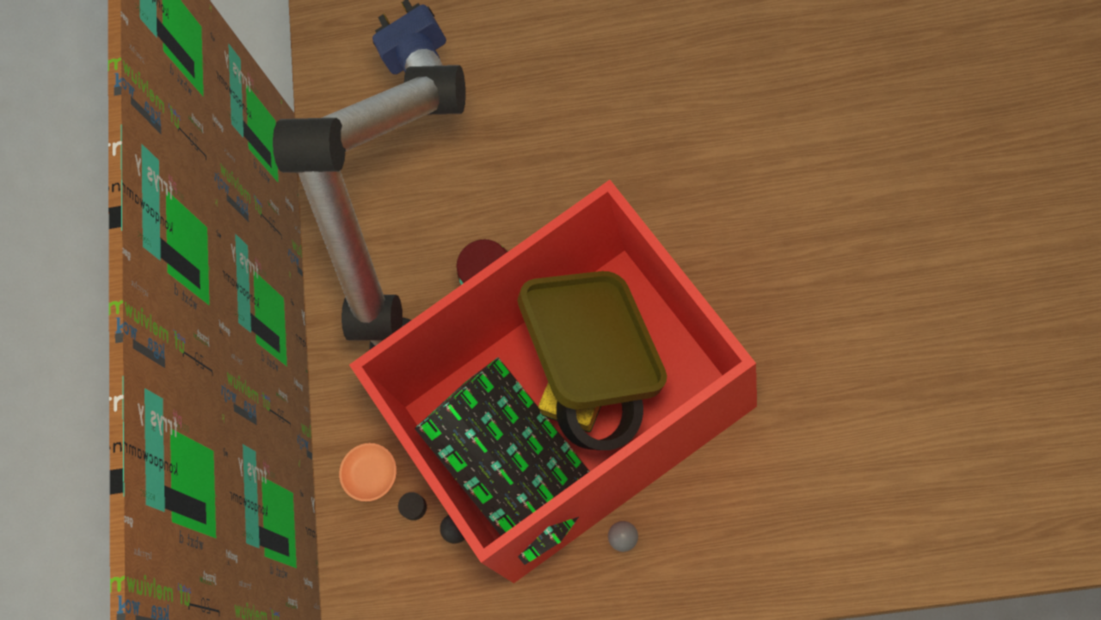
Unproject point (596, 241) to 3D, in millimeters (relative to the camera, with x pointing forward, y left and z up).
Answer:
(1817, -62, 92)

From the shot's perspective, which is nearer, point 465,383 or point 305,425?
point 465,383

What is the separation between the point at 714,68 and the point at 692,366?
0.450 meters

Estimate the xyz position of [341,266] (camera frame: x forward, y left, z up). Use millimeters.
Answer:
(1657, 256, 53)

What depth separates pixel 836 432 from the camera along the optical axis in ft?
5.873

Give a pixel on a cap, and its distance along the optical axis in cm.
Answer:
(412, 505), 182.7 cm

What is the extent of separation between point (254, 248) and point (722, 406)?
1089mm

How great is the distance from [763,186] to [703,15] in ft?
0.945

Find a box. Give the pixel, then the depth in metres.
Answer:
[503,452], 1.663 metres

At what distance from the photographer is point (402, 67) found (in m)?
1.798

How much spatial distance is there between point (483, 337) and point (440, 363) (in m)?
0.069

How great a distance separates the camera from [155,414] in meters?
1.905

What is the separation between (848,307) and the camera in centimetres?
183.8

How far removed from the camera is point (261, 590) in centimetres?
221.9

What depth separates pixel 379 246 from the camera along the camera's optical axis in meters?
1.970

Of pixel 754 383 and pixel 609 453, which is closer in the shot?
pixel 754 383

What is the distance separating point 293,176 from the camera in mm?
2763

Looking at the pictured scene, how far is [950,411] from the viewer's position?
1.776 metres

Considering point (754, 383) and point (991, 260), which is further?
point (991, 260)
